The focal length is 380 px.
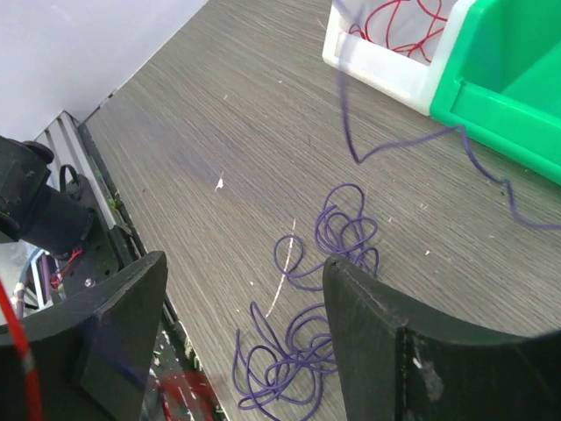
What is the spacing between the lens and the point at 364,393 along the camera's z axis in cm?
9.8

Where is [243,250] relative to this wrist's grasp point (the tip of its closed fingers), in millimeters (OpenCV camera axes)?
(-16, 13, 167)

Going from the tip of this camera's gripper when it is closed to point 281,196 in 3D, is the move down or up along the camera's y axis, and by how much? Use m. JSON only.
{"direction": "up", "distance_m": 0.032}

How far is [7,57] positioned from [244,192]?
477 millimetres

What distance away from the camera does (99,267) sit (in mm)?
370

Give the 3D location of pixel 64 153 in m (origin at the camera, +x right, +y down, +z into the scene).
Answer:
(-0.328, -0.087, 0.549)

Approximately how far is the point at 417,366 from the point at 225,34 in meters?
0.512

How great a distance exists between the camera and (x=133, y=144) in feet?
1.557

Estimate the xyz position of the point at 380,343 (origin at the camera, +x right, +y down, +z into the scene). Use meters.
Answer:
(0.022, 0.030, 0.086)

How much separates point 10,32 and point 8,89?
85mm

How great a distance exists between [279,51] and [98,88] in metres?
0.382

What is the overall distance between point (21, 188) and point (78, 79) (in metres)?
0.371

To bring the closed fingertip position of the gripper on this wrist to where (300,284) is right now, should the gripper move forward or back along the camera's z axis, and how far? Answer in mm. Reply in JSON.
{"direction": "forward", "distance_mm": 128}

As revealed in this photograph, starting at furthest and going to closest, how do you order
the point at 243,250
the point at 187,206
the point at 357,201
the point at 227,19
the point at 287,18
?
1. the point at 227,19
2. the point at 287,18
3. the point at 187,206
4. the point at 243,250
5. the point at 357,201

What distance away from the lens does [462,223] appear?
0.249 m

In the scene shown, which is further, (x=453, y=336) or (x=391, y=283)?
(x=391, y=283)

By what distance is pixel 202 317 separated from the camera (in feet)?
0.986

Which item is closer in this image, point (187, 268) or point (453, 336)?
point (453, 336)

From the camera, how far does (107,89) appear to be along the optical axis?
2.126 feet

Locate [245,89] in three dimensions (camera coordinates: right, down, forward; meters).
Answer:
(-0.039, -0.134, 0.420)

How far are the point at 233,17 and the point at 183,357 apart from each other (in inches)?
17.17

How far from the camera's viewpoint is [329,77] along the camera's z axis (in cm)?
36.9

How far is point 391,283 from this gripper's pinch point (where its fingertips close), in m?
0.136

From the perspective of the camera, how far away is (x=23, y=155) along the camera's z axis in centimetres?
32.4

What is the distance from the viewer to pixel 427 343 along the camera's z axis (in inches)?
2.55

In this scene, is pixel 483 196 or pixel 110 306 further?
pixel 483 196

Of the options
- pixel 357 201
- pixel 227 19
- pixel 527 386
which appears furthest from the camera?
pixel 227 19
